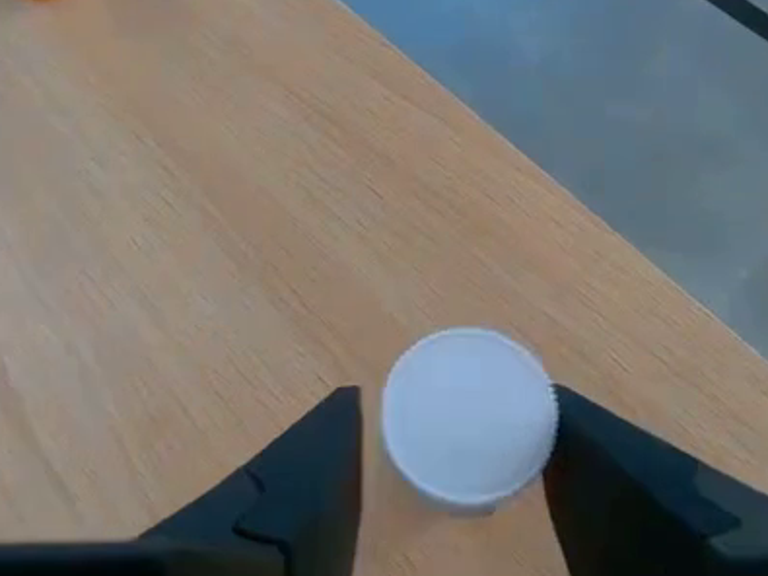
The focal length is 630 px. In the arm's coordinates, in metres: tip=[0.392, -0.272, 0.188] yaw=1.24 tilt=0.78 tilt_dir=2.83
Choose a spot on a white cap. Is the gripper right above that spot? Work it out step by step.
White cap: at (471, 415)
Going straight down, the gripper lands at: (461, 410)
Error right in the image ~ 0.001 m
Error up in the image ~ -0.005 m
Image right, in the arm's axes = (cos(yaw), sin(yaw)) = (cos(1.24), sin(1.24)) = (0.325, 0.946)
Image up, in the arm's axes = (-sin(yaw), cos(yaw)) = (-0.946, 0.325)
Move = error right * image right + error up * image up = 0.001 * (0.325, 0.946) + (-0.005) * (-0.946, 0.325) = (0.005, -0.001) m
New position = tip + move = (0.392, -0.272) + (0.005, -0.001) = (0.397, -0.273) m
Length of the move = sqrt(0.005**2 + (-0.001)**2) = 0.005 m
Lined up (within 0.02 m)? 0.005 < 0.02, so yes
